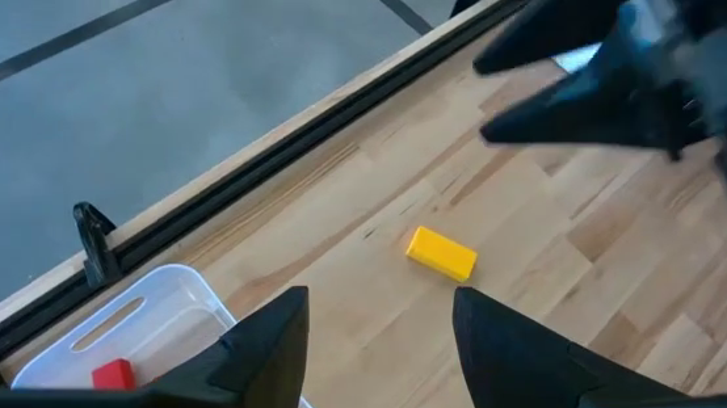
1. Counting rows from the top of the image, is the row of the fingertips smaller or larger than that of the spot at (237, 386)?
The row number is smaller for the fingertips.
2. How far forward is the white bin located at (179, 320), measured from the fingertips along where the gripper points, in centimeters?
Around 22.4 cm forward.
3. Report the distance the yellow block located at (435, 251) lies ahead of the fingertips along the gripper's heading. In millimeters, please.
It's 275 mm.
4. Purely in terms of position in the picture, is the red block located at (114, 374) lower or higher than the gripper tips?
The red block located at (114, 374) is lower in the picture.
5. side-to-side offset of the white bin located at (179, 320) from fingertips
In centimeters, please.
Should be 15.9 cm left.
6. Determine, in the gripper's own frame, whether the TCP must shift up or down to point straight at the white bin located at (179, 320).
Move the gripper down.
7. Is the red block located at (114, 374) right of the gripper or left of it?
From what I can see, left.
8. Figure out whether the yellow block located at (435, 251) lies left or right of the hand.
Right, no doubt.
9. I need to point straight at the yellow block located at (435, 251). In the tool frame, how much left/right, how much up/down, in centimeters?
It's 7.0 cm right and 9.6 cm down.
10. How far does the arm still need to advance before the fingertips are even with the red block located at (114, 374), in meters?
About 0.173 m along the axis.
